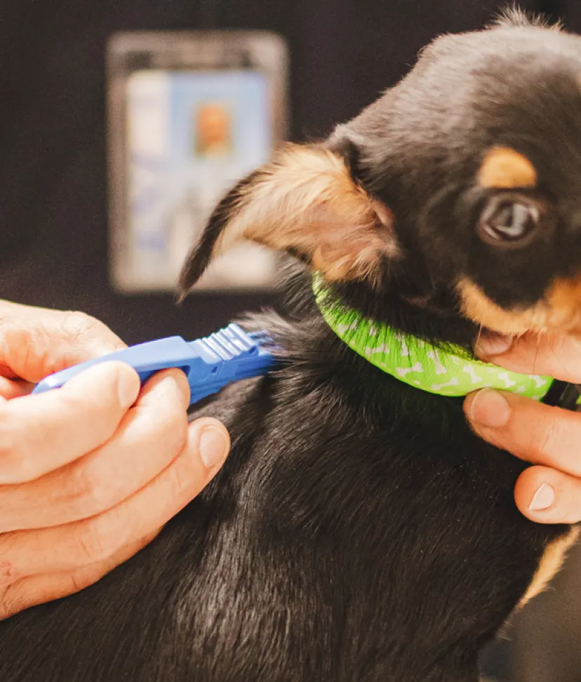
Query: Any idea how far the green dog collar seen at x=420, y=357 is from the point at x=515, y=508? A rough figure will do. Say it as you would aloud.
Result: five centimetres
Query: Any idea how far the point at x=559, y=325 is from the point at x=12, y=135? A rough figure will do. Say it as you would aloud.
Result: twenty-four centimetres
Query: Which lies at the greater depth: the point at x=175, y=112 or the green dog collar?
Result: the point at x=175, y=112
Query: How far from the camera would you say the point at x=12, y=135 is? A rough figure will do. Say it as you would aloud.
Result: forty-five centimetres
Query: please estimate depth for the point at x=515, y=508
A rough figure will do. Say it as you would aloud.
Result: thirty-three centimetres
